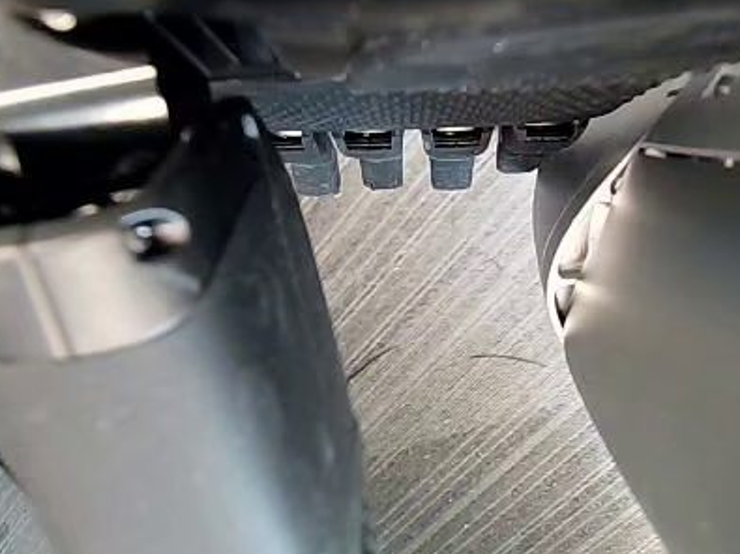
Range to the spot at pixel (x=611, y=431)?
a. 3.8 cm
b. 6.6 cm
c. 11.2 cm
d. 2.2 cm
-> c
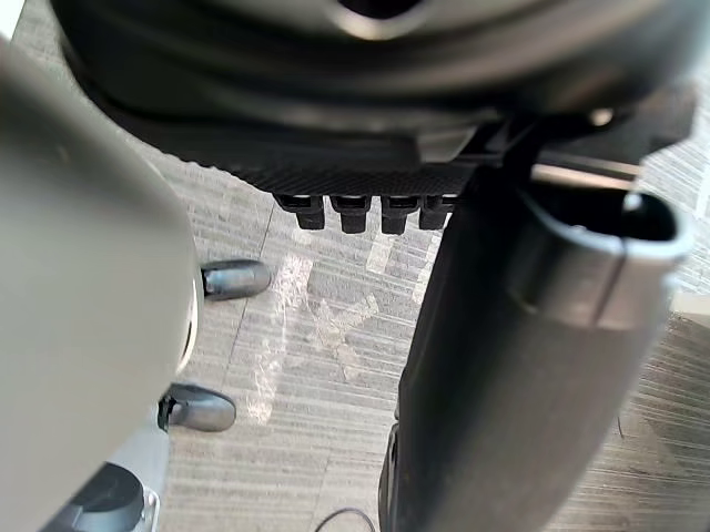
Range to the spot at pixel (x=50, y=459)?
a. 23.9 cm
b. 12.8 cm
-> b
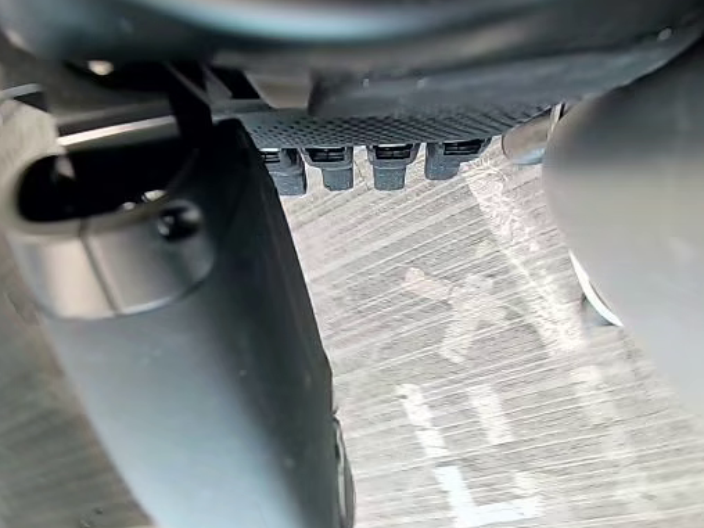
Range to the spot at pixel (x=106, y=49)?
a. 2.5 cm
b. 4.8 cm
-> b
